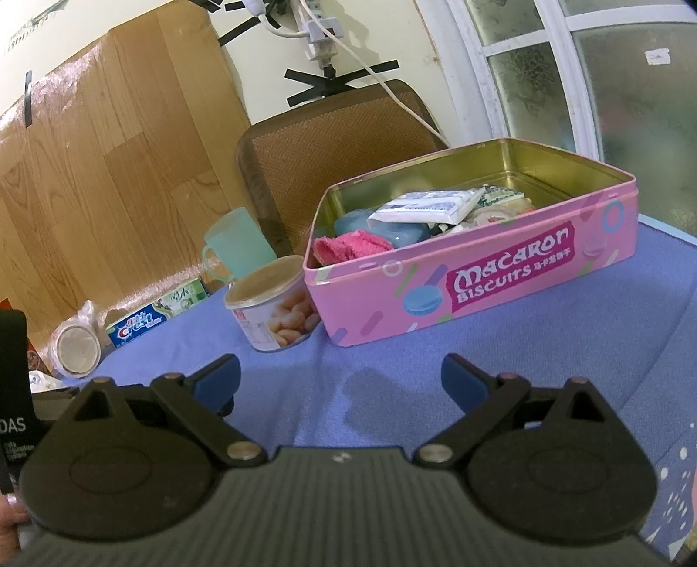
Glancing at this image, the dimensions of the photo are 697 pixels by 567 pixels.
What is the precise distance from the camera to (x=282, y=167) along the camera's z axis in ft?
1.673

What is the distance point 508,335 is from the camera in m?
0.197

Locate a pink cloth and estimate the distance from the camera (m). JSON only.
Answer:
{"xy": [349, 247], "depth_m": 0.293}

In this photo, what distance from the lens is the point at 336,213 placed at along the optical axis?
1.592ft

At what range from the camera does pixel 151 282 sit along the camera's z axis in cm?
53.1

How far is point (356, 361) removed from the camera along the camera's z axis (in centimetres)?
23.2

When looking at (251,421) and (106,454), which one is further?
(251,421)

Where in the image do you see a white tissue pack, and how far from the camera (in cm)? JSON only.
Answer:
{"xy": [429, 205], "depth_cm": 29.6}

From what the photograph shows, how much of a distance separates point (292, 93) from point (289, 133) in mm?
83

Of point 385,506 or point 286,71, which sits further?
point 286,71

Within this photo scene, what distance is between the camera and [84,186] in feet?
1.416

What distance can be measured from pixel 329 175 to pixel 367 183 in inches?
3.04

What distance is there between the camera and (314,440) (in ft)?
0.586

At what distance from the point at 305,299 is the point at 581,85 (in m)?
0.466

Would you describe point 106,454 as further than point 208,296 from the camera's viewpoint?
No

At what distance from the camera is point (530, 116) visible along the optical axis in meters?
0.474

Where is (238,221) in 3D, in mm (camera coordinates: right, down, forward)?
(-148, -83, 454)

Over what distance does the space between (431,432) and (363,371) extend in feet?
0.240

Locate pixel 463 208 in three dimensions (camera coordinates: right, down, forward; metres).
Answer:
(0.115, -0.065, 0.284)
